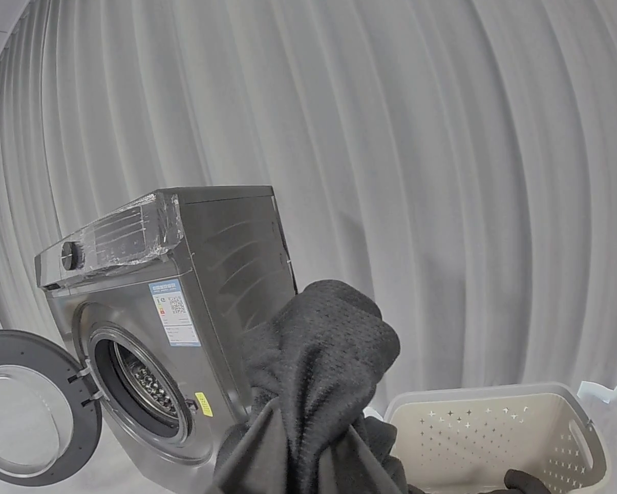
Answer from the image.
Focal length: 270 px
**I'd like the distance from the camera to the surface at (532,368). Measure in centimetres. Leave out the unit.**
58.8

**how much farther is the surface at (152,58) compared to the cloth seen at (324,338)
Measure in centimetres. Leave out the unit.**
70.8

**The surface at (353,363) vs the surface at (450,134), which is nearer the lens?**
surface at (353,363)

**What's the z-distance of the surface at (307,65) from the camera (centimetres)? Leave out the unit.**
66.4

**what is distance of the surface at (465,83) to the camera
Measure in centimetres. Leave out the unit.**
55.6

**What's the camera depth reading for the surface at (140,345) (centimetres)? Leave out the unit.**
44.8

